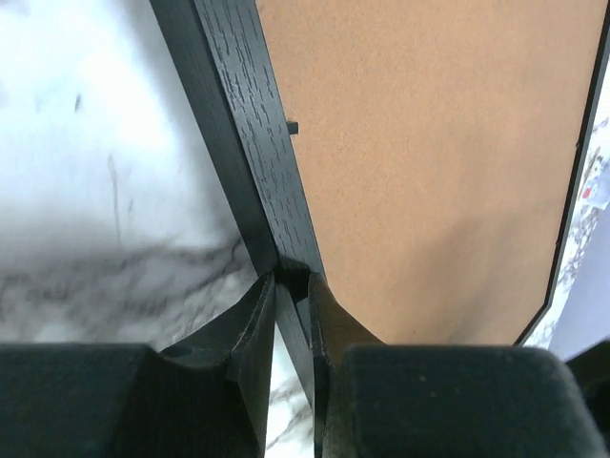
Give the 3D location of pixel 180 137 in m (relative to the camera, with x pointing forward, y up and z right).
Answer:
(0.122, 0.031, -0.042)

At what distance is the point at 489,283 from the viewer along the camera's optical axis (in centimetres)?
31.9

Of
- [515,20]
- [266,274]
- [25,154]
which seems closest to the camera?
[25,154]

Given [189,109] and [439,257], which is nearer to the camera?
[189,109]

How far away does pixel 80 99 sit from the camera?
0.330 ft

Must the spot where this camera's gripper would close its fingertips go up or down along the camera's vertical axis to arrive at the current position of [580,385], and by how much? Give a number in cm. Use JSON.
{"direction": "down", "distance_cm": 7.0}

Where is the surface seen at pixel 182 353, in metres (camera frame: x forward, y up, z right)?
(0.071, -0.023, -0.024)

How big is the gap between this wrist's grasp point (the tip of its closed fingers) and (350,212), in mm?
41

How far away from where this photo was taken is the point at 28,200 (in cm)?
10.1

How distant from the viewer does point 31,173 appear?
9.9 centimetres

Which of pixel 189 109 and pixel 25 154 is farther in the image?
pixel 189 109

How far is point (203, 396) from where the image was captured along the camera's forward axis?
0.049 metres

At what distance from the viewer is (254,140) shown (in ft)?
0.362

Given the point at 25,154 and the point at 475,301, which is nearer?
the point at 25,154

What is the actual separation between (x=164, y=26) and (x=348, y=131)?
76 millimetres

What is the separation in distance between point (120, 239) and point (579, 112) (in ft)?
1.300

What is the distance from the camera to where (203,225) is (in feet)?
0.453

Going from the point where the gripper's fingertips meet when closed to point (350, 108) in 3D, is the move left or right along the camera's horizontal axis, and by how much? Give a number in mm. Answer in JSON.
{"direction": "right", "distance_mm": 23}

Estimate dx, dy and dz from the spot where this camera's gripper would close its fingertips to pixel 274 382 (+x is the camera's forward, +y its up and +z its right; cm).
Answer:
(4.7, -5.9, -1.1)

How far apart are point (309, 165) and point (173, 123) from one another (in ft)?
0.164

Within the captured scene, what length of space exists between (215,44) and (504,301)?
36.2 cm

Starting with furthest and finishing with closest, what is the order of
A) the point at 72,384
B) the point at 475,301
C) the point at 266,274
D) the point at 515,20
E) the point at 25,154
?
the point at 475,301, the point at 515,20, the point at 266,274, the point at 25,154, the point at 72,384

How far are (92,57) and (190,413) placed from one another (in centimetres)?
9.6

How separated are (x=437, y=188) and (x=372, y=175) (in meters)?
0.061

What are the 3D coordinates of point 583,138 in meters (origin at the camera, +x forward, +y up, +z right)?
(0.357, 0.092, 0.267)

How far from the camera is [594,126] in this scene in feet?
1.370

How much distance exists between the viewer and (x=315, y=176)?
14.6cm
